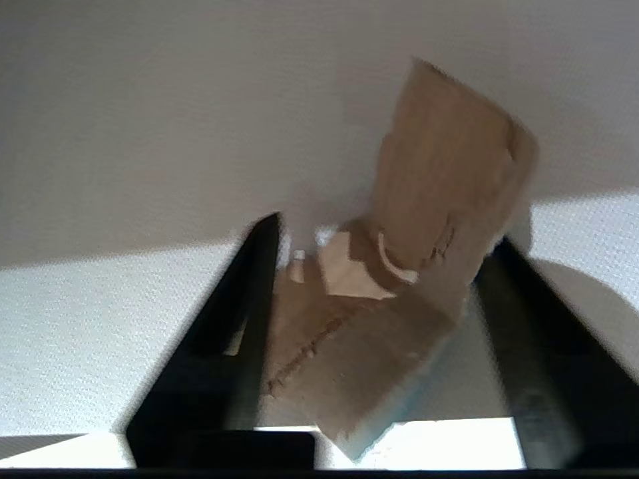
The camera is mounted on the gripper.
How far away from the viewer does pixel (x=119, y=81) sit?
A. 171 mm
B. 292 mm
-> A
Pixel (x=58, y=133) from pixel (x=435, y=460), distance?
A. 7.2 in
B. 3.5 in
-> A
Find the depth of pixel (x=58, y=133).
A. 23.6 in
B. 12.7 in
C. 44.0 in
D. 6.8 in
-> D
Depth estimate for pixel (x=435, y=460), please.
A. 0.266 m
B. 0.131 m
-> B
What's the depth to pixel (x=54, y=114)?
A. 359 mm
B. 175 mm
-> B
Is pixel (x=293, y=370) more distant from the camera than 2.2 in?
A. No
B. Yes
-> B
